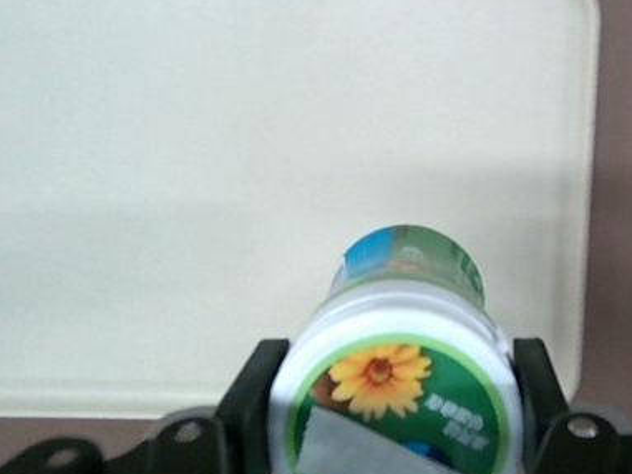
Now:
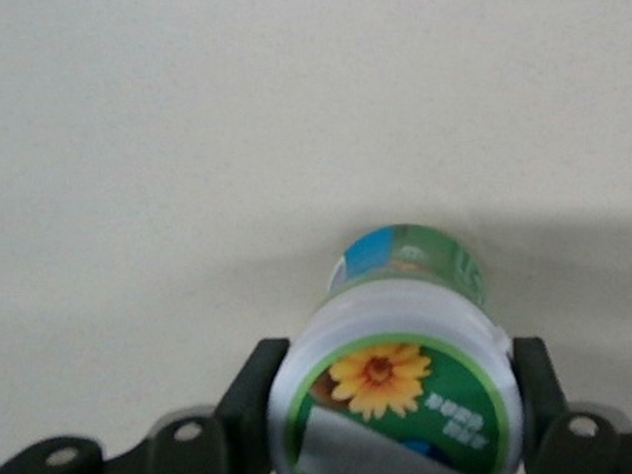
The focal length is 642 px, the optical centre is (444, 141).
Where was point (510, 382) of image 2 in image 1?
moved
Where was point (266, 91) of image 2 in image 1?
[155, 94]
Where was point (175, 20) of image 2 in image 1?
[99, 51]
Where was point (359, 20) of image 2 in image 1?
[208, 52]
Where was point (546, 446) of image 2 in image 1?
on the gripper
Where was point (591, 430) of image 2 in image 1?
on the gripper
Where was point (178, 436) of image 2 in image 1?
on the gripper
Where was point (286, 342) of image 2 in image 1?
on the gripper
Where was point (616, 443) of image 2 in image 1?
on the gripper
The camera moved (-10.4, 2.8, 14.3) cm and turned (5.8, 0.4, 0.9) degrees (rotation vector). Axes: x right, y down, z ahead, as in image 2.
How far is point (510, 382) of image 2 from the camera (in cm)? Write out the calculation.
Match in image 1: it moved, so can't triangulate
Depth by eye ≈ 13.1 cm
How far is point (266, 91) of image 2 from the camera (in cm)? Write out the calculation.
Match in image 1: (155, 94)
Lens distortion: small
Without the rotation = (155, 94) rotated by (-5.8, -0.4, -0.9) degrees = (150, 164)
Disparity in x = 150 - 266 = -116 px
Pixels from centre = 150 - 444 = -294 px
Depth = (focal length * move right - pixels from centre * move ahead) / disparity = (642 * (-10.4) - (-294) * 14.3) / (-116) = (-6676.8 - (-4204.2)) / (-116) = -2472.6 / (-116) = 21.3 cm
